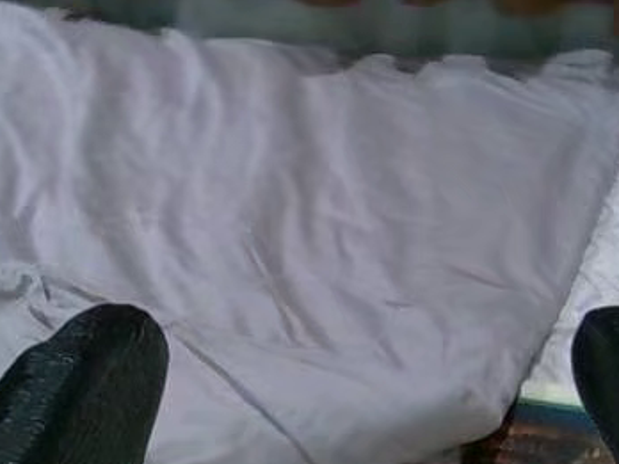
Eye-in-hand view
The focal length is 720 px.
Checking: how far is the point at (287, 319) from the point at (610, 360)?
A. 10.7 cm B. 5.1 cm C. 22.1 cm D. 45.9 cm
D. 45.9 cm

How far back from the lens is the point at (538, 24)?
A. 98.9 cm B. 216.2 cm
A. 98.9 cm

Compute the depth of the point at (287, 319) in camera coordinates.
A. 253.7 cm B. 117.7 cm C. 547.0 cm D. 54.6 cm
D. 54.6 cm

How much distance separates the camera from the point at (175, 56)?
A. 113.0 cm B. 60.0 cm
A. 113.0 cm

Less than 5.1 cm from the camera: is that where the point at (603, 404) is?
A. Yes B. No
B. No

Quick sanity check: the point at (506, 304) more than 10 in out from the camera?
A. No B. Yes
B. Yes

